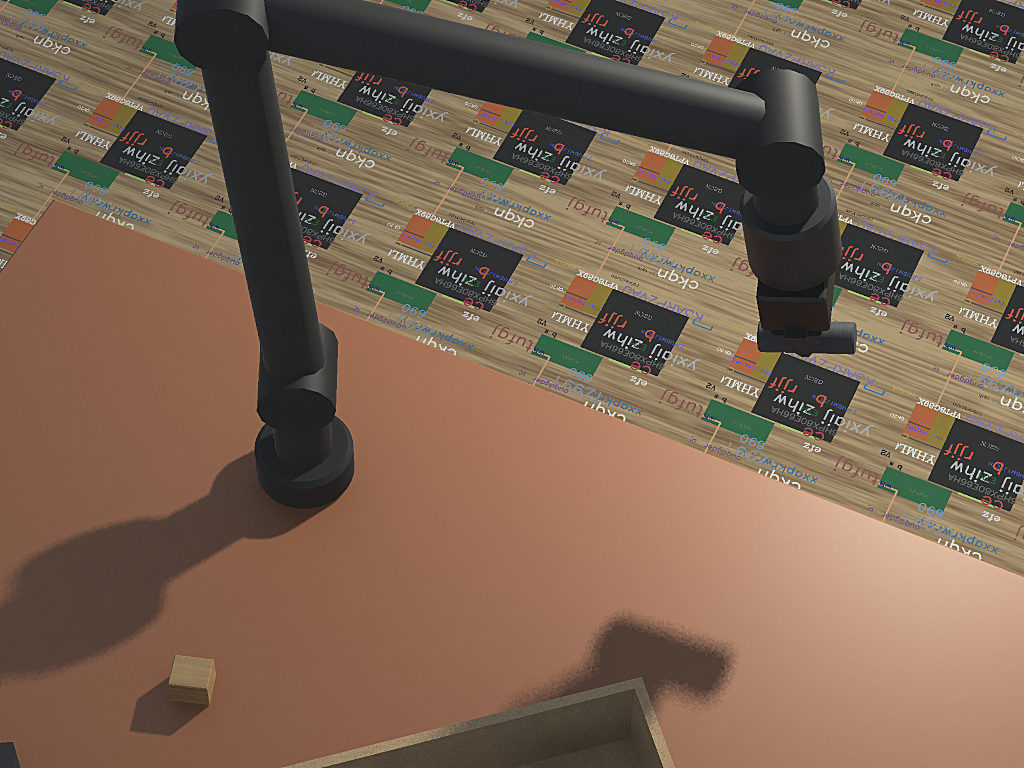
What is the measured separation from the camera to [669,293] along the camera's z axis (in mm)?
3086

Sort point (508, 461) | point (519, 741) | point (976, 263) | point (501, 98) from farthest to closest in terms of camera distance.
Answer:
1. point (976, 263)
2. point (508, 461)
3. point (519, 741)
4. point (501, 98)

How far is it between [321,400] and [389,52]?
14.14 inches

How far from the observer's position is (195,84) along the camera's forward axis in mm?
3262

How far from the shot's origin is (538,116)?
3240 millimetres

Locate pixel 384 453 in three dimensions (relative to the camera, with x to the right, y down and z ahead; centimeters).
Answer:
(-9.8, 5.3, 207.1)

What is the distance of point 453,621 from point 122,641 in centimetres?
24.3

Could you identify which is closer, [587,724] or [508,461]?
[587,724]

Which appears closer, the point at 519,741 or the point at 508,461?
the point at 519,741

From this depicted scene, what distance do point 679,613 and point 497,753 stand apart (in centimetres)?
19.2

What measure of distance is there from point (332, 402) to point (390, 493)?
139mm

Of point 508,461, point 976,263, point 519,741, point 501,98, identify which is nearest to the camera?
point 501,98

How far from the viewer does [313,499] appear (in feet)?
6.65

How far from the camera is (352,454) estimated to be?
6.668ft

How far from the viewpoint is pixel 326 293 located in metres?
3.08

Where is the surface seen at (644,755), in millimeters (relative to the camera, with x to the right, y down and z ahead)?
(93, 260, 1888)

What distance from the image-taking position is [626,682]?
1871 mm

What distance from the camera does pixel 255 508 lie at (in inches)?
80.31

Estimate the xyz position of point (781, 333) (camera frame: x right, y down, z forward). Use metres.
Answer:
(0.187, -0.035, 1.868)

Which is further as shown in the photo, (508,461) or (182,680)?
(508,461)

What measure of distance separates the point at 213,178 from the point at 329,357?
1.26m

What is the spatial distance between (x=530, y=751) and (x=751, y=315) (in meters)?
1.25

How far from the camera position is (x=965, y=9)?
132.02 inches
